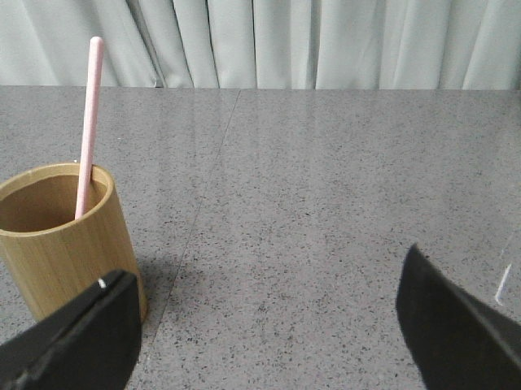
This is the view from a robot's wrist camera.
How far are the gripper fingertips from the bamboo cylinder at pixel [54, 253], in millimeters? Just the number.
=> 181
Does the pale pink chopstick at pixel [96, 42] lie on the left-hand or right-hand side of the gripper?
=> left
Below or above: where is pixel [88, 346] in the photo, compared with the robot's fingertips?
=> below
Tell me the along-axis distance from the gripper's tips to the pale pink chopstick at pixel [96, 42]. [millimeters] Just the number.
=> 171
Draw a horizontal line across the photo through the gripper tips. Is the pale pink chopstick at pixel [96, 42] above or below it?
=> above
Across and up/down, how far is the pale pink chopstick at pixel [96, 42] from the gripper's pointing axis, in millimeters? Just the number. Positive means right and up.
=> [-106, 66]
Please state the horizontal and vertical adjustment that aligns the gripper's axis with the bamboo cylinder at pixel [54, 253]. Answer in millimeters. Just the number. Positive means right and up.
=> [-127, -54]
